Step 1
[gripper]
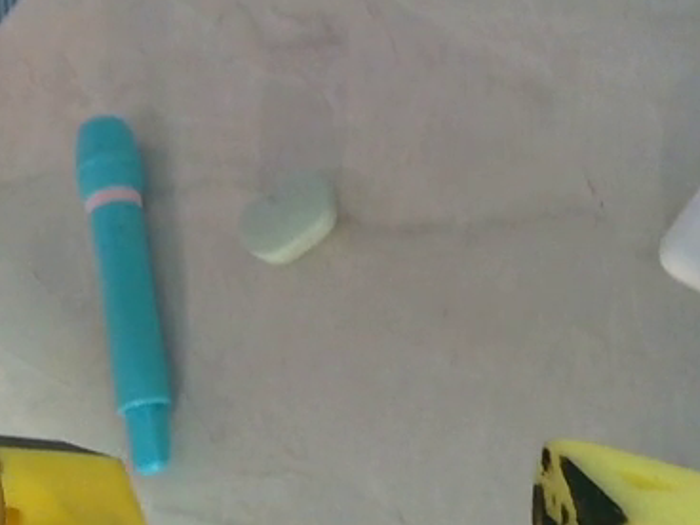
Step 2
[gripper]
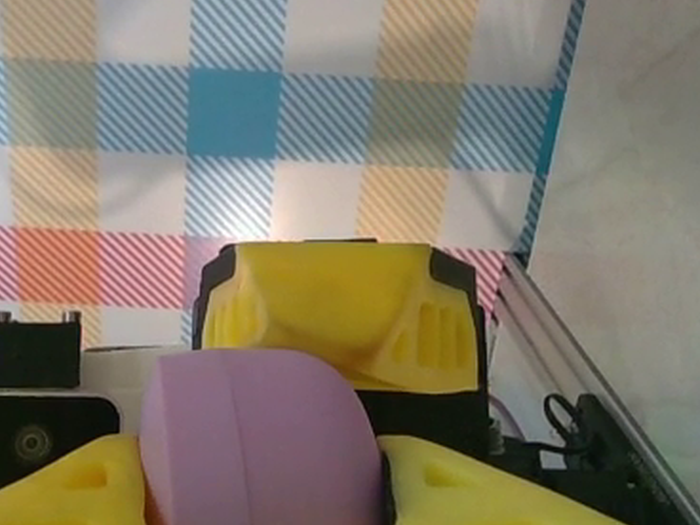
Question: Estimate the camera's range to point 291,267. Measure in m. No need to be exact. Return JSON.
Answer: {"answer_m": 0.13}

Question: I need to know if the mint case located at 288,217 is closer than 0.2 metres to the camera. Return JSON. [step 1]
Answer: {"answer": false}

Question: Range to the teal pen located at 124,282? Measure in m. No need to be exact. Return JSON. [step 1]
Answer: {"answer_m": 0.45}

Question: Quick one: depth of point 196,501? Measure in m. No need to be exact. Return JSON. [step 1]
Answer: {"answer_m": 0.42}

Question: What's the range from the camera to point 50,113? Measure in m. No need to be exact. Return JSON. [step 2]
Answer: {"answer_m": 0.68}

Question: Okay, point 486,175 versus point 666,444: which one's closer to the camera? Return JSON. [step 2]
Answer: {"answer": "point 666,444"}

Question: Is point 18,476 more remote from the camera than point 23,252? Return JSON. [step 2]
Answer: {"answer": false}

